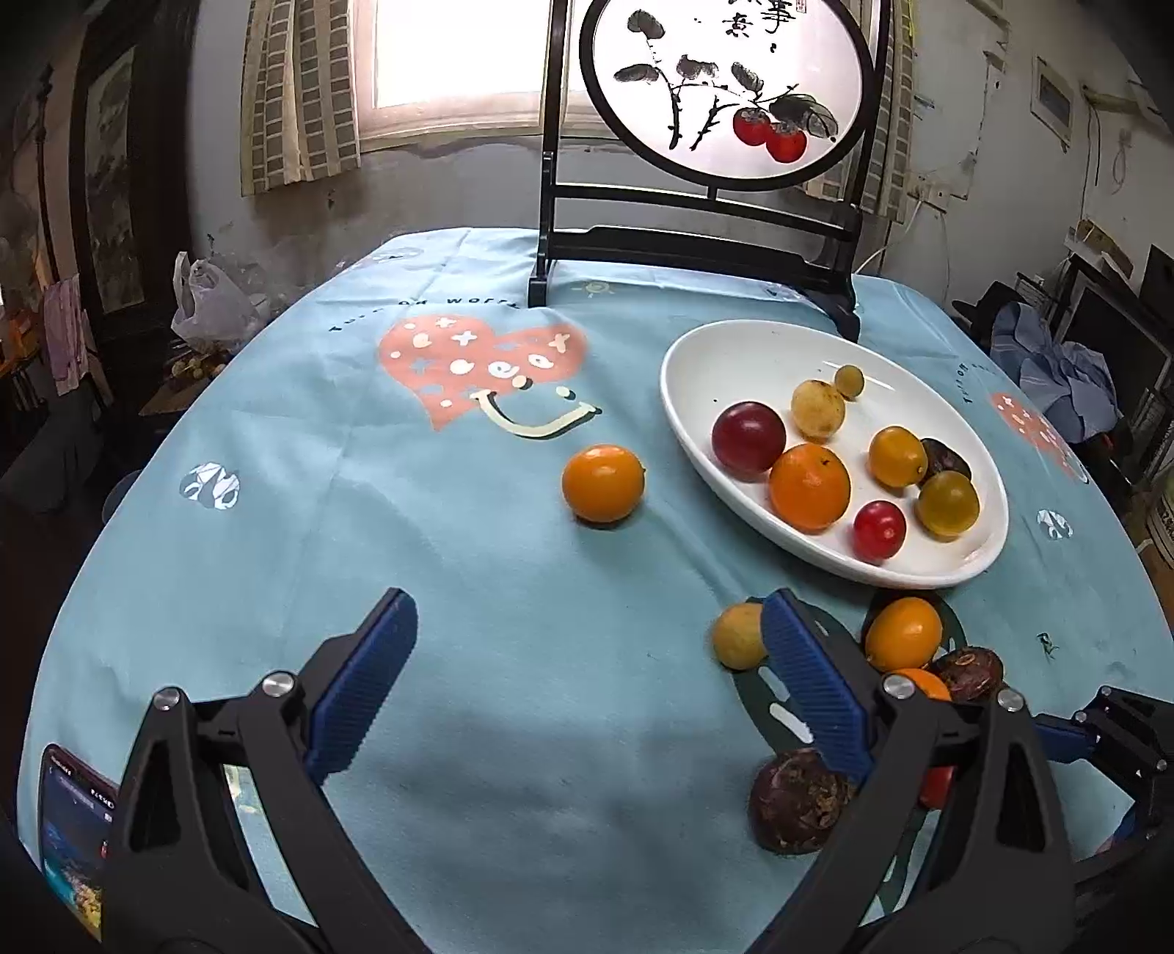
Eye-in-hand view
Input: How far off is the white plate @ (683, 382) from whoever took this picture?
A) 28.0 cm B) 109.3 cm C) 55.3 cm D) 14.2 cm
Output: A
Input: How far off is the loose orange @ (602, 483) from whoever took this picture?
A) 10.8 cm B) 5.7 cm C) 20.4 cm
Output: C
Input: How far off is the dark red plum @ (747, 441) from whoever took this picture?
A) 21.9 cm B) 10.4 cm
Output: A
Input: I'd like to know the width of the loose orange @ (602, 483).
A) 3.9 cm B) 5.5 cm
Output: A
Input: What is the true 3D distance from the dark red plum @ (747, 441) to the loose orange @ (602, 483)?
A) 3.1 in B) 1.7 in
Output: A
